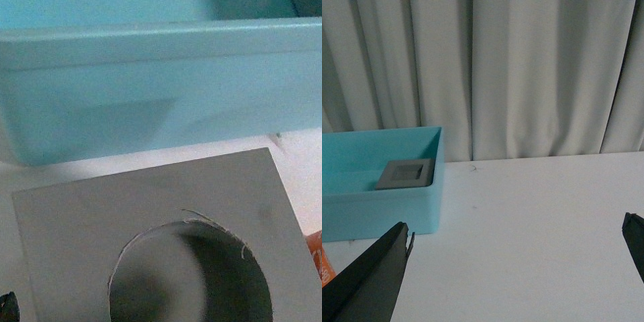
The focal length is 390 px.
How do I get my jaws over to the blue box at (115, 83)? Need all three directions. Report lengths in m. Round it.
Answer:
About 0.02 meters left, 0.04 meters up and 0.06 meters forward.
